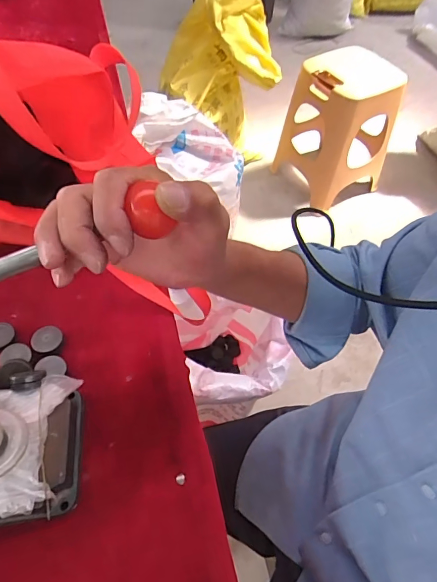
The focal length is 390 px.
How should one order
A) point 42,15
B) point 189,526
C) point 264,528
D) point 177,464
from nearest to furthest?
point 189,526 < point 177,464 < point 264,528 < point 42,15

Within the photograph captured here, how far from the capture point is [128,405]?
417 mm

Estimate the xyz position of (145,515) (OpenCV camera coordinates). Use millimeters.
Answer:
(-66, 202, 354)

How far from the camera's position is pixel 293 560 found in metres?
0.462

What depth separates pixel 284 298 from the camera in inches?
14.90

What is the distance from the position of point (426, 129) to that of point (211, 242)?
203.4 centimetres

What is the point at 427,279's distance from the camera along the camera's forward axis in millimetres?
308

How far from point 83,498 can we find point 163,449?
8.4cm

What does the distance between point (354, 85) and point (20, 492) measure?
142.6 cm

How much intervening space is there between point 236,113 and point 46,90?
4.311ft

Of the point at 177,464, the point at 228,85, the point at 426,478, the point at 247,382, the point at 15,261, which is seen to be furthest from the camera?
the point at 228,85

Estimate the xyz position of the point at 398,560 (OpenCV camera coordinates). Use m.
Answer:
(0.147, 0.221, 0.322)

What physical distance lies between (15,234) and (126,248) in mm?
355

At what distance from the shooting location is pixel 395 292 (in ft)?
1.255

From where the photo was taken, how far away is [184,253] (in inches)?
10.96

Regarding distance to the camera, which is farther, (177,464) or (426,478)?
(177,464)

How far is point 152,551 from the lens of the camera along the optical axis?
0.334m

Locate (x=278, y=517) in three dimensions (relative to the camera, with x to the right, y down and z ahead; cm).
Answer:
(7.6, 28.6, 49.8)

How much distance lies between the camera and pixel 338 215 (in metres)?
1.573

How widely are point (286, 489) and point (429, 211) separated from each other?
57.12 inches

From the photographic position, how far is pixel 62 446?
0.362 metres

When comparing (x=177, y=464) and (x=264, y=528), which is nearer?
(x=177, y=464)

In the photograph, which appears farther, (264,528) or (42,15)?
(42,15)
